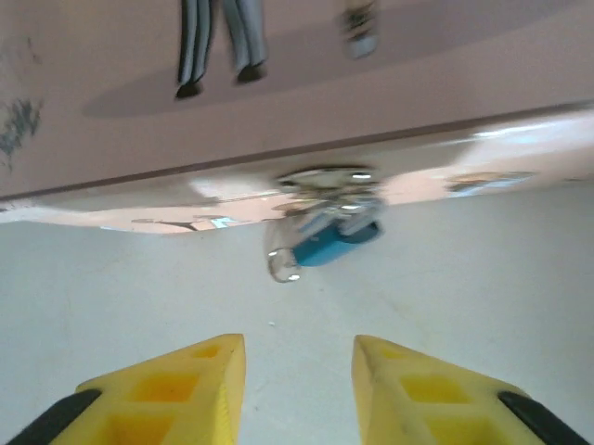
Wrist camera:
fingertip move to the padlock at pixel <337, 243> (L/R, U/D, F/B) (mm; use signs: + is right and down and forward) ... (14, -4, 50)
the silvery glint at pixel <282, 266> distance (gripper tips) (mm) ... 68
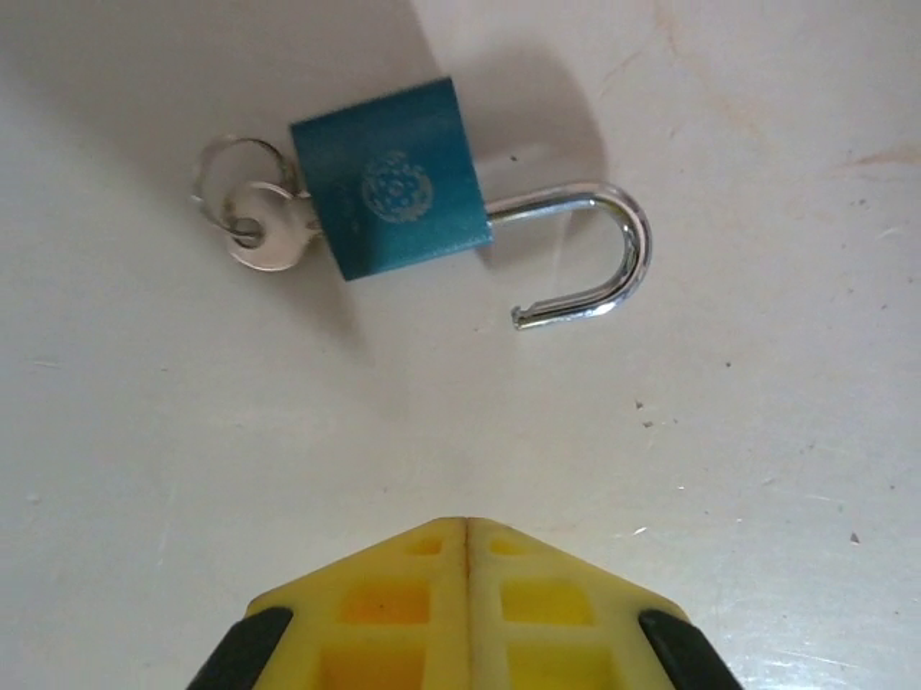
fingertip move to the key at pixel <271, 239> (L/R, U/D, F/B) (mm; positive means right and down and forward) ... (-33, -46, 22)
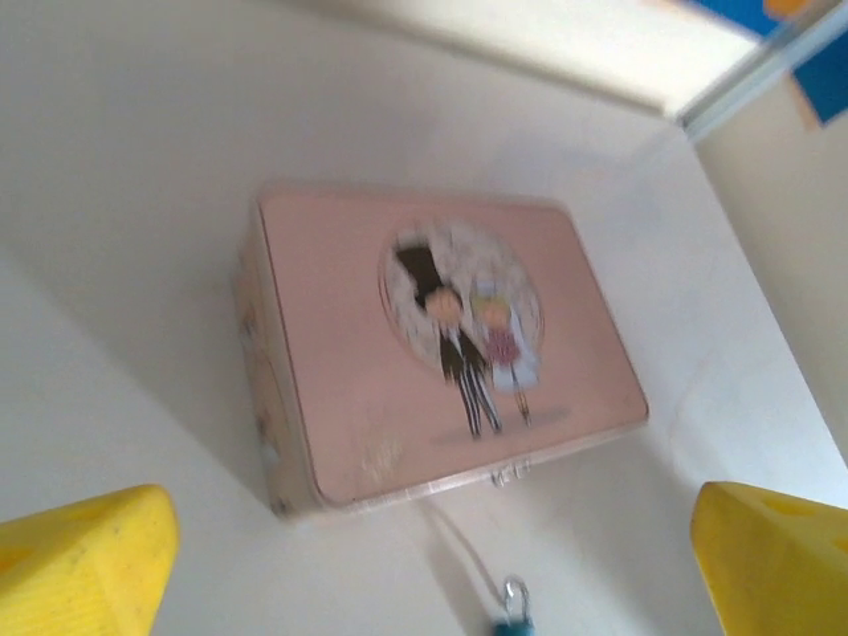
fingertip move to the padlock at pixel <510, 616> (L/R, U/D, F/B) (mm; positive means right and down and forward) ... (53, 258, 148)
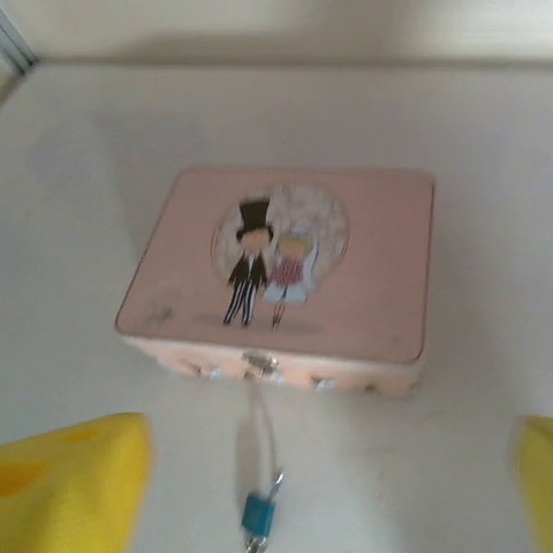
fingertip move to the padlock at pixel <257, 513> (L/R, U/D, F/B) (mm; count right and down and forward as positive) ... (-55, 239, 154)
